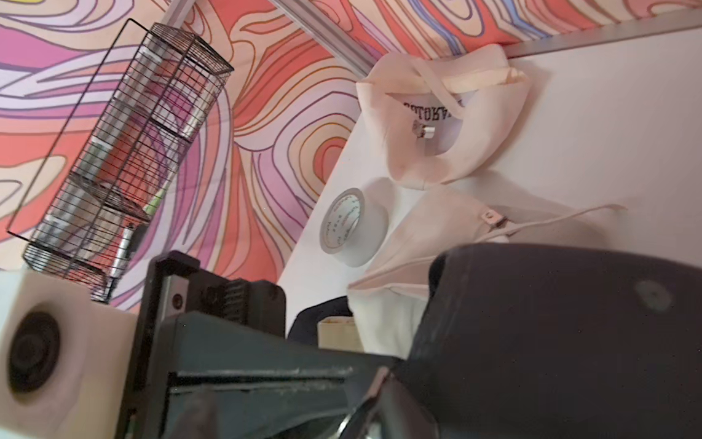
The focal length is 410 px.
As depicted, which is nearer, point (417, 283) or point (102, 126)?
point (417, 283)

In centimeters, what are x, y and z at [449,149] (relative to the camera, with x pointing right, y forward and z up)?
(12.3, 54.9, 8.8)

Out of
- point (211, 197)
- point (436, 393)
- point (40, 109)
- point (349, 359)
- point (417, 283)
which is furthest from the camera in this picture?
point (211, 197)

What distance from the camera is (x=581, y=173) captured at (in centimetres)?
42.2

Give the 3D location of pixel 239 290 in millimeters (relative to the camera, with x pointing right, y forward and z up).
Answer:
(-54, 195, -31)

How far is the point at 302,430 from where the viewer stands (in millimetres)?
169

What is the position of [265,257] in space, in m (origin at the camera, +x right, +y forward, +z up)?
(-0.173, 0.812, -0.068)

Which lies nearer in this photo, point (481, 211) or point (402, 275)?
point (402, 275)

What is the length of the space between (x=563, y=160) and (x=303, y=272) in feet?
1.43

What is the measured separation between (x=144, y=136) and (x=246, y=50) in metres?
0.24

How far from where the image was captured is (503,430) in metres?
0.12

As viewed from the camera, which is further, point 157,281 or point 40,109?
point 40,109

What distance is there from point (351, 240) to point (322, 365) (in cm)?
44.2

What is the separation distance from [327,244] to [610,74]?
0.39m

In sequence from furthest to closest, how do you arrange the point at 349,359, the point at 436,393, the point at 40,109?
the point at 40,109 > the point at 349,359 > the point at 436,393

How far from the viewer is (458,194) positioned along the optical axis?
0.46m

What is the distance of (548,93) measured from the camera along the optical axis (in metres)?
0.49

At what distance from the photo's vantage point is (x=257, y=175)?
77.2 cm

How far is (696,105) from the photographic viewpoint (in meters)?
0.37

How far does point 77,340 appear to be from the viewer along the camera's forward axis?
0.12m

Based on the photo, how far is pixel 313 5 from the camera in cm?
73.8

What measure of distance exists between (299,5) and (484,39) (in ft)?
1.10

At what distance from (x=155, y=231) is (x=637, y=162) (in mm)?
673
